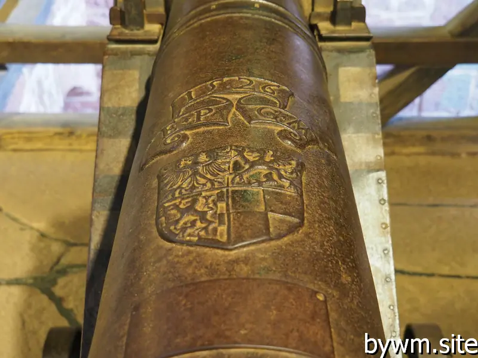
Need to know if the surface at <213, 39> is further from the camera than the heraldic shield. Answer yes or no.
Yes
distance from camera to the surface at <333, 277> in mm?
Roughly 1034 millimeters from the viewpoint.
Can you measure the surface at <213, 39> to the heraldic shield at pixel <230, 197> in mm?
Just about 447 millimeters.
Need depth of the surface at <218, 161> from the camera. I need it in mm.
Approximately 1138 millimeters.
